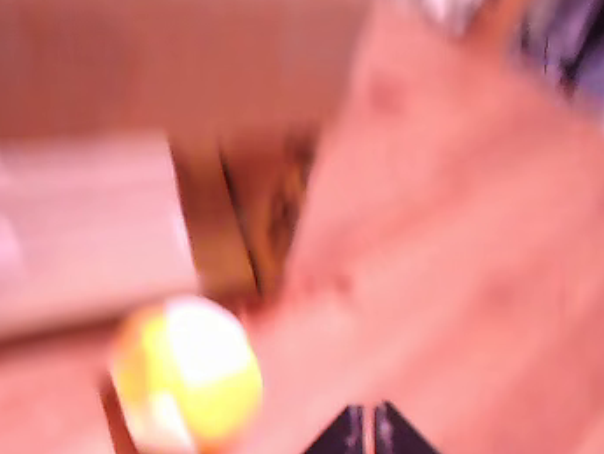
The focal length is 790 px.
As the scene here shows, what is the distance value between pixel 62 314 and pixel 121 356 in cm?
4.2

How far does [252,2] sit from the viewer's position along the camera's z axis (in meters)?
0.26

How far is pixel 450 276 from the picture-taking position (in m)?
0.44

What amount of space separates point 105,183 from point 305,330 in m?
0.12

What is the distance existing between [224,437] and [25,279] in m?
0.11

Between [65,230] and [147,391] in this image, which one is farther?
[65,230]

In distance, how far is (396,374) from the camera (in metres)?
0.37

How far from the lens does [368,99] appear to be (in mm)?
574

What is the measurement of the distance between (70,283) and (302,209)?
104mm

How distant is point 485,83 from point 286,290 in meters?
0.32

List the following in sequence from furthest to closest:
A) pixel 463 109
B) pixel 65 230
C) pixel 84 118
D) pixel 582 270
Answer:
pixel 463 109 > pixel 582 270 > pixel 65 230 > pixel 84 118

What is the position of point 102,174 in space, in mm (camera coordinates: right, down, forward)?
(-91, -24, 365)

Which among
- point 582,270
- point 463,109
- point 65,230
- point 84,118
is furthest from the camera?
point 463,109

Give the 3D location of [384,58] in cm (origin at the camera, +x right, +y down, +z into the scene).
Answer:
(6.6, -13.4, 63.1)

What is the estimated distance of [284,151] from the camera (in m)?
0.34

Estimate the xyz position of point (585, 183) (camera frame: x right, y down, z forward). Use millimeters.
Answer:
(201, -31, 553)

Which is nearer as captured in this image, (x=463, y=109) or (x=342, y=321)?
(x=342, y=321)

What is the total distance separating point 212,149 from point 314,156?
0.271 feet

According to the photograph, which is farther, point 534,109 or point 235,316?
point 534,109

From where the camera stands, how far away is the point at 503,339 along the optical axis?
40.6 centimetres

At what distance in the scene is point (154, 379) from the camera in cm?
29.3

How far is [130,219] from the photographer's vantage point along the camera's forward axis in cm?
36.4

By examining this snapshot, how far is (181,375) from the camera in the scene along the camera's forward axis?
290mm
